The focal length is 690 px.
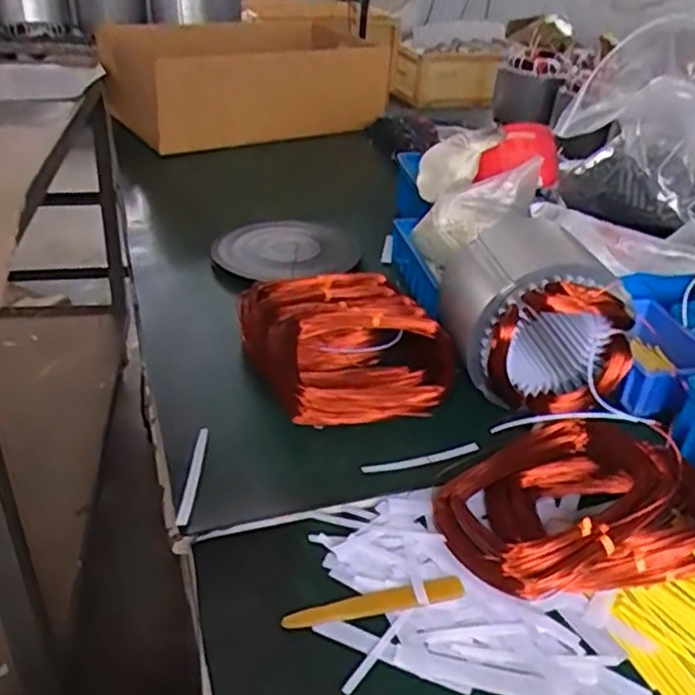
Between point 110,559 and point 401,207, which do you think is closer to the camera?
point 401,207

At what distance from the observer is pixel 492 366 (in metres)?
0.622

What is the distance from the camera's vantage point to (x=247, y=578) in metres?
0.495

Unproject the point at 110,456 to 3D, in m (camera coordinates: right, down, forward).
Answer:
(-0.608, 0.280, 1.780)

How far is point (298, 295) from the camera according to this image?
723 millimetres

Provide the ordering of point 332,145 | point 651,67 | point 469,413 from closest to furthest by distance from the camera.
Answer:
point 469,413 → point 651,67 → point 332,145

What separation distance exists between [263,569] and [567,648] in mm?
216

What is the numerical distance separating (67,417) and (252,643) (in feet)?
4.552

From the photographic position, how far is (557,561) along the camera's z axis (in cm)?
49.7

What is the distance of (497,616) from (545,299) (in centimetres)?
26.3

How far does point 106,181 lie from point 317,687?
217.5 cm

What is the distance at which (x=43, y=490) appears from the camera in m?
1.657

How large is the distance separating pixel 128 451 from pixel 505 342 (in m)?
1.399

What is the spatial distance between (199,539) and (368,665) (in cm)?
15.8

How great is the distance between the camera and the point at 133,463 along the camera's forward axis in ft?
5.872

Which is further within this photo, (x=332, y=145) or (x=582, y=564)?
(x=332, y=145)

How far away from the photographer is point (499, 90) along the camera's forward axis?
1.530 meters

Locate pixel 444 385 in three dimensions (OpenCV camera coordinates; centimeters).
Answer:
(9.4, 3.7, 66.9)

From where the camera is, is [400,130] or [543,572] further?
[400,130]

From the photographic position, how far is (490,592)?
498mm

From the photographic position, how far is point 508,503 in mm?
570

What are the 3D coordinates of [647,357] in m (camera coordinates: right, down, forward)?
(0.326, 0.011, 0.755)

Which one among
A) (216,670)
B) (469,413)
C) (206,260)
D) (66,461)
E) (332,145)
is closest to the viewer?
(216,670)
